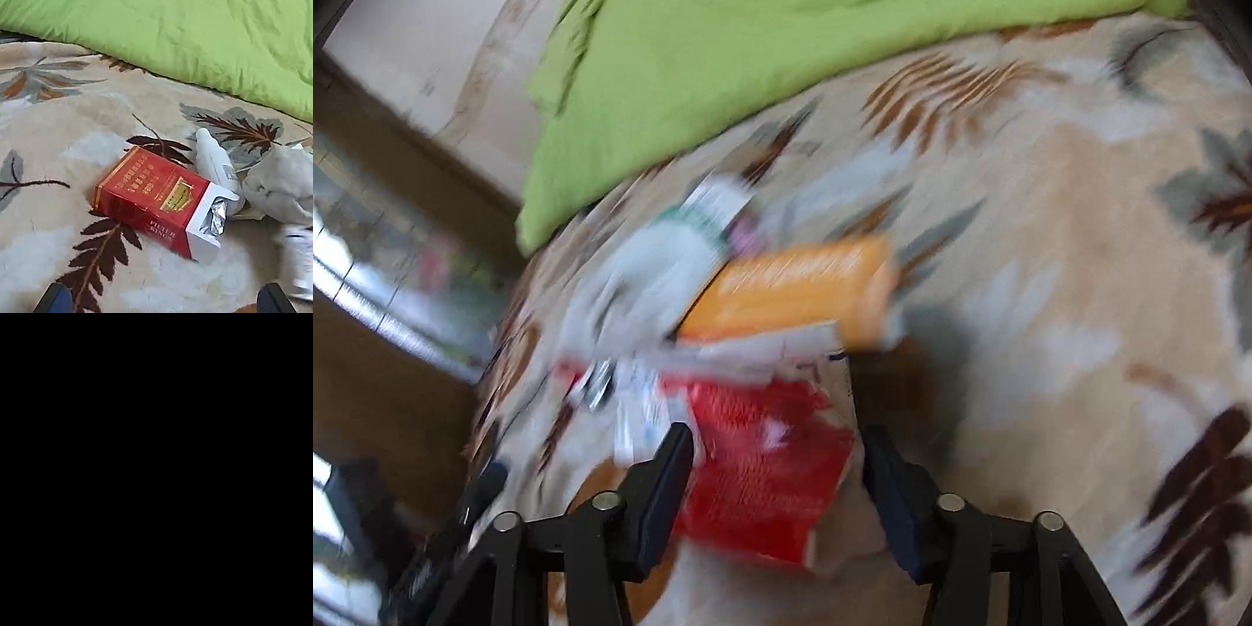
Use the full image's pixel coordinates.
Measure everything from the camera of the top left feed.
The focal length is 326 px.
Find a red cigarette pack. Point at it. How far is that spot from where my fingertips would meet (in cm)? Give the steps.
Where the fingertips would meet: at (165, 288), depth ≈ 13.1 cm
Red cigarette pack: at (157, 202), depth ≈ 20.6 cm
Ahead = object depth - fingertip depth = 20.6 - 13.1 = 7.5 cm
Right of the fingertips ≈ -0.5 cm
Down from the fingertips ≈ -3.5 cm
Distance = sqrt(ahead^2 + right^2 + down^2) = sqrt(7.5^2 + (-0.5)^2 + (-3.5)^2) = 8.3 cm
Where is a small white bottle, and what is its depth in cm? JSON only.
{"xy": [214, 163], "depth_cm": 25.7}
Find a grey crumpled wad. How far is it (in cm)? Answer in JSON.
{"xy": [288, 189], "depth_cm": 20.8}
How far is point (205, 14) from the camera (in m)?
0.432
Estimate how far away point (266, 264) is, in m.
0.227
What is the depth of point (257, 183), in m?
0.228
